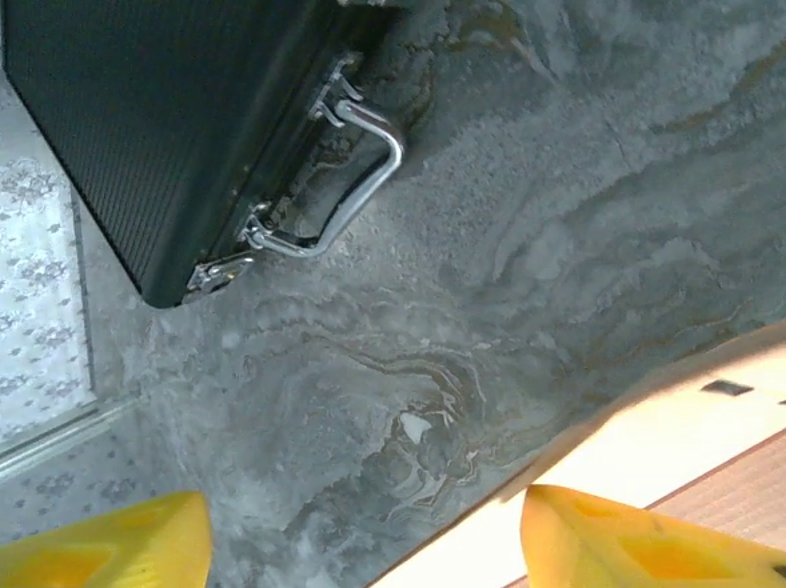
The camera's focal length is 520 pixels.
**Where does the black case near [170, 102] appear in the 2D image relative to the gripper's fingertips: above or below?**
Above

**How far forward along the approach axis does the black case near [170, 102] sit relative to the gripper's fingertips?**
Roughly 17.4 cm

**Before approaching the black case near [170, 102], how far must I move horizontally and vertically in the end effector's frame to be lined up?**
Left: 8.3 cm, up: 6.0 cm

